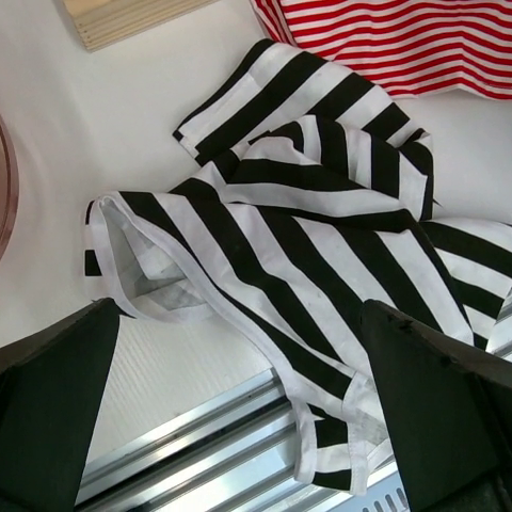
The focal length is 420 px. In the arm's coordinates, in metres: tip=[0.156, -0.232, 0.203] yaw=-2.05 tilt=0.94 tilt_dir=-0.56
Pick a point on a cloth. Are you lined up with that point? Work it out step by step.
Cloth: pixel (304, 221)
Spot straight below the gripper: (219, 301)
Offset right in the image ~ 0.057 m
Offset up in the image ~ 0.058 m
Image right, in the arm's axes = (cos(yaw), sin(yaw)) = (cos(-2.05), sin(-2.05)) = (-0.461, -0.887)
Image up, in the arm's axes = (-sin(yaw), cos(yaw)) = (0.887, -0.461)
Move = offset right * image right + offset up * image up = 0.057 * (-0.461, -0.887) + 0.058 * (0.887, -0.461) = (0.025, -0.077) m
Target = tip + move = (0.156, -0.232) + (0.025, -0.077) = (0.181, -0.309) m
Distance to move = sqrt(0.025**2 + (-0.077)**2) = 0.081 m
Lined up (within 0.02 m)? 0.081 >= 0.02, so no
